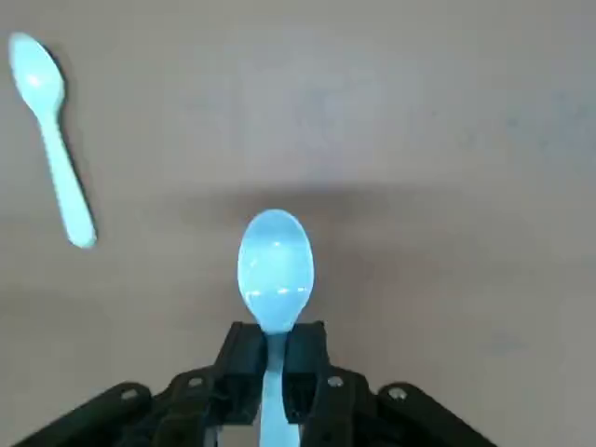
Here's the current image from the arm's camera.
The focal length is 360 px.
**Give me the depth of pixel (129,44). Tell me briefly.**
Looks like 26.6 cm.

**Camera-to-pixel (349,325) range? Tell me briefly.**
31.4 cm or so.

**Estimate how far from the lens pixel (151,319) is. Tell me briefly.**
The depth is 31.3 cm.

**Is pixel (273,78) in excess of 40 cm from the lens?**
no

**Distance of pixel (67,402) from the lens? Tell me briefly.**
Looks like 33.2 cm.

**Estimate the camera's range to pixel (430,264). Tell me briefly.**
Pixel (430,264) sits about 30.2 cm away.

**What distance separates pixel (273,78) from pixel (151,319)? Tell me briefly.**
Close to 22.6 cm.

**I'd like the distance from the camera to pixel (309,304). Tell me briefly.**
Roughly 31.0 cm.

